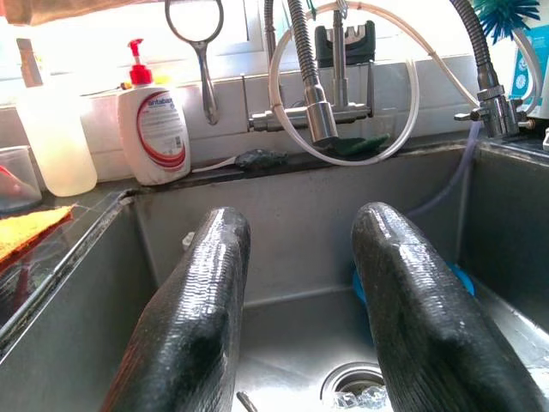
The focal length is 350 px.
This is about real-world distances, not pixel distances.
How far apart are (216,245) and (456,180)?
1.815 feet

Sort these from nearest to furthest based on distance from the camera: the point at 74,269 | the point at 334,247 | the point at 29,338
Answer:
the point at 29,338, the point at 74,269, the point at 334,247

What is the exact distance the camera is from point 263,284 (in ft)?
1.785

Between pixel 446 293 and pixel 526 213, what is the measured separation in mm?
478

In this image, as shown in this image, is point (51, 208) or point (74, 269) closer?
point (74, 269)

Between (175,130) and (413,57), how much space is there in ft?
1.264

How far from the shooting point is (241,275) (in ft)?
0.258

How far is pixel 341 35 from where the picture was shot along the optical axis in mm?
468

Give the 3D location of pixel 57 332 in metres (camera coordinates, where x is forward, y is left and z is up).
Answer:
(0.255, 0.165, -0.099)

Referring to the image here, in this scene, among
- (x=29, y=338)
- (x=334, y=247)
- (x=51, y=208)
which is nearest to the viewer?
(x=29, y=338)

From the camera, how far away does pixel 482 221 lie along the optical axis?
0.515 meters

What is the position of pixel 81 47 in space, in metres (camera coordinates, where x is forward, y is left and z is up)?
(0.536, 0.307, 0.243)

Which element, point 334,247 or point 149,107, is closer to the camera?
point 149,107

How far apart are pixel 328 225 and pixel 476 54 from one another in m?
0.290

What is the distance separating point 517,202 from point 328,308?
301 mm

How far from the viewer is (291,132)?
0.471 m

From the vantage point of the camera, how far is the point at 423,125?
570 millimetres

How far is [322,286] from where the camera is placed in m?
0.560

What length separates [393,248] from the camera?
72 millimetres

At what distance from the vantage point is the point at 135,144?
17.91 inches

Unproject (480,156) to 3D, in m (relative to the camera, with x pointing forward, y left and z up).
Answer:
(0.503, -0.305, 0.067)

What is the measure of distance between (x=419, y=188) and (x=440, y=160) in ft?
0.169
